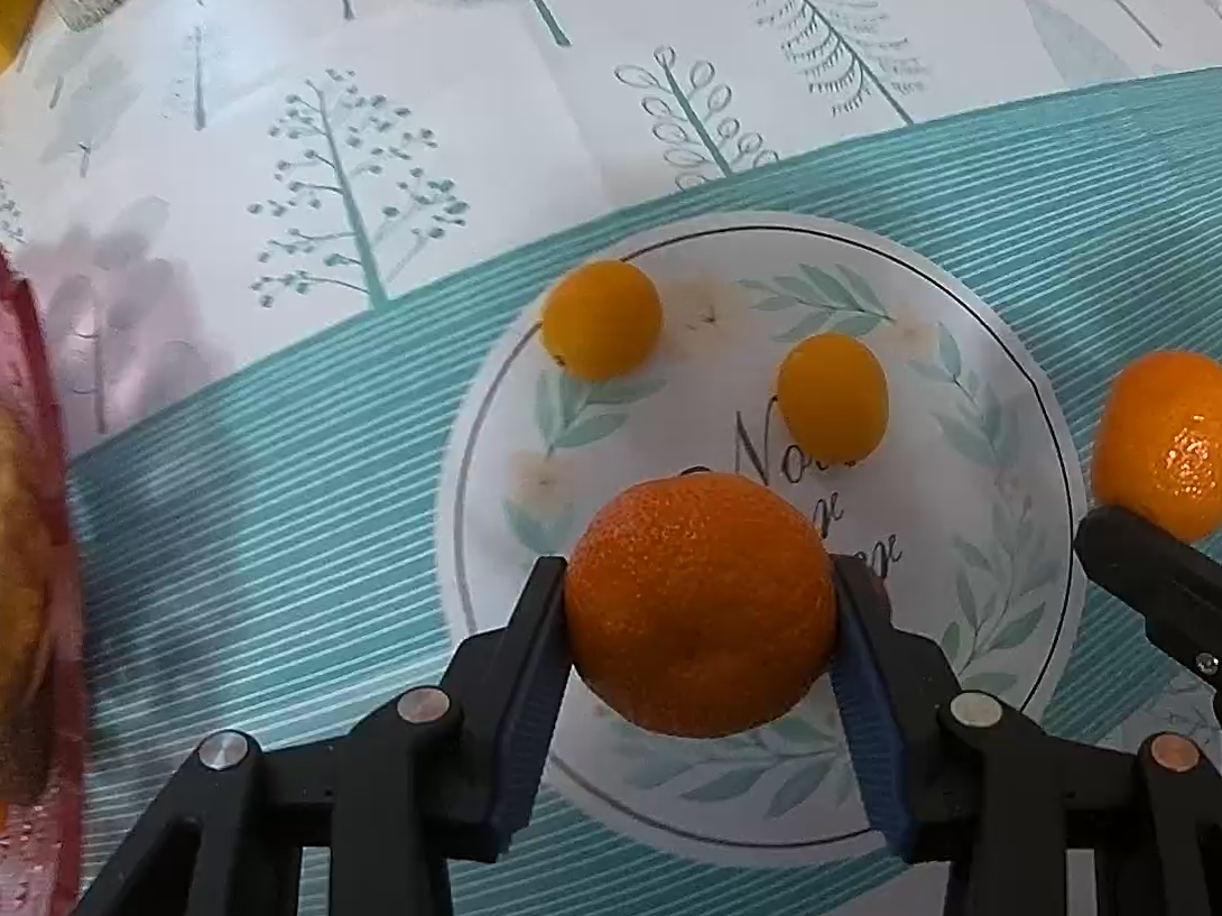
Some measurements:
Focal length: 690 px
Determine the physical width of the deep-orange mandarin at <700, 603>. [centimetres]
4.1cm
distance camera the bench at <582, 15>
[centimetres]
25.6cm
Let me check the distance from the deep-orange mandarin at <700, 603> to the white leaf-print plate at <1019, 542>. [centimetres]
14.5cm
